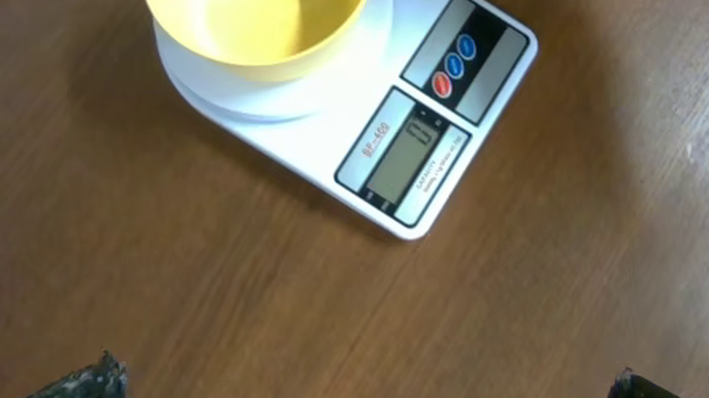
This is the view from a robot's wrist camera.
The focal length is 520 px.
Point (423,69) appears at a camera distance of 310 mm.
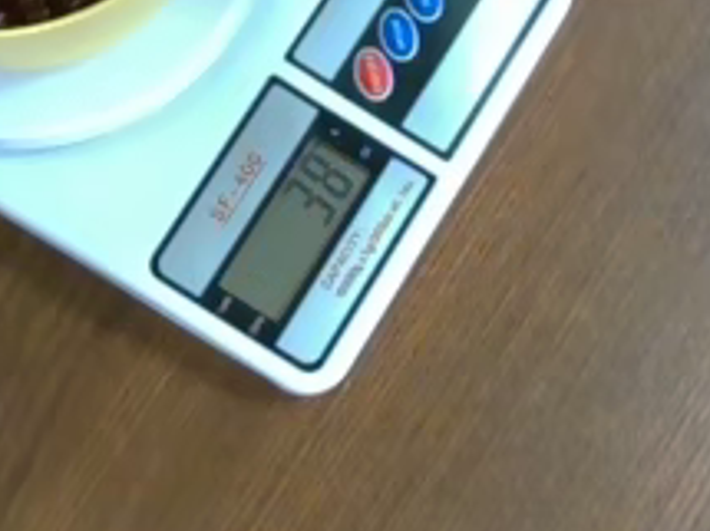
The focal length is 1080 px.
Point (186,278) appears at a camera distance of 295 mm.
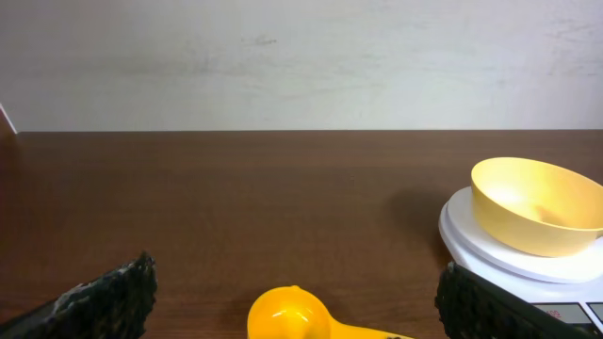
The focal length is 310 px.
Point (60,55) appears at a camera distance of 544 mm.
